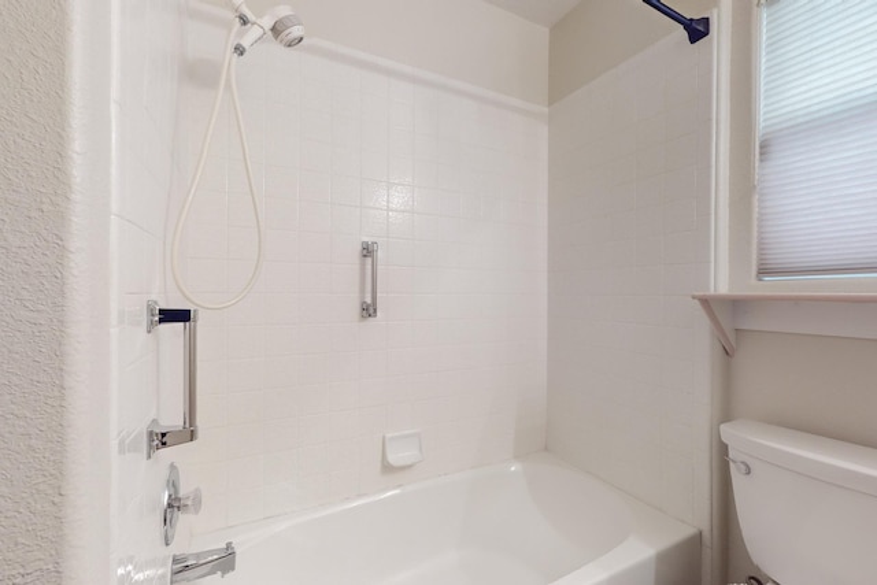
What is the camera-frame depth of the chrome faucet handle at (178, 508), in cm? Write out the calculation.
Edges: (175, 464), (168, 547)
Real size across the line of sight ≈ 19.1 cm
Size in the image = sqrt((175 - 168)^2 + (547 - 464)^2) = 83 px
Focal length ≈ 390 px
Distance from the camera = focal length * real size / size in the image = 390 * 19.1 / 83 = 89.7 cm
